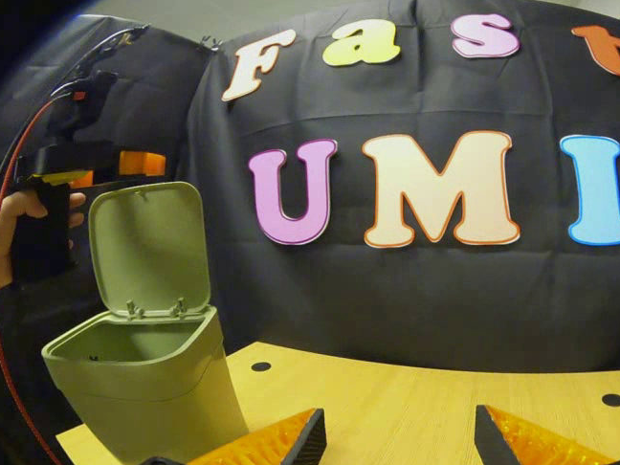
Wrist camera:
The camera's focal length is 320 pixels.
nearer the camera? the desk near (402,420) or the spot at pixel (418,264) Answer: the desk near (402,420)
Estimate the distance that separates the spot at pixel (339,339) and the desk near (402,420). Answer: 35.4 centimetres
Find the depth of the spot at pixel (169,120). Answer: 107.3 centimetres
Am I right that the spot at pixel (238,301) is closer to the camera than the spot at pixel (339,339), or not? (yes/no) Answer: no
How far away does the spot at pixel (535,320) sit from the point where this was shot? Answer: 54.5 centimetres
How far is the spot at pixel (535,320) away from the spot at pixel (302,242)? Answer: 62.3 centimetres
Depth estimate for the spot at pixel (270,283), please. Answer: 92.0 centimetres
